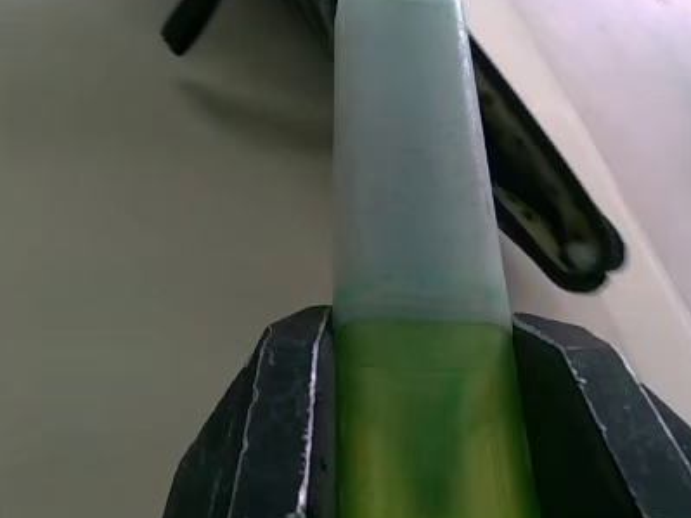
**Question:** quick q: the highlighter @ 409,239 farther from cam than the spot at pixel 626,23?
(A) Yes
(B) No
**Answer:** (B)

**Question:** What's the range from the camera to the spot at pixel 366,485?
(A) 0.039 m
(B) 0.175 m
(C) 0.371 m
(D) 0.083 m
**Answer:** (D)

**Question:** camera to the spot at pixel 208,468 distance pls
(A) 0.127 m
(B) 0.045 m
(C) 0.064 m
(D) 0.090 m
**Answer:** (C)

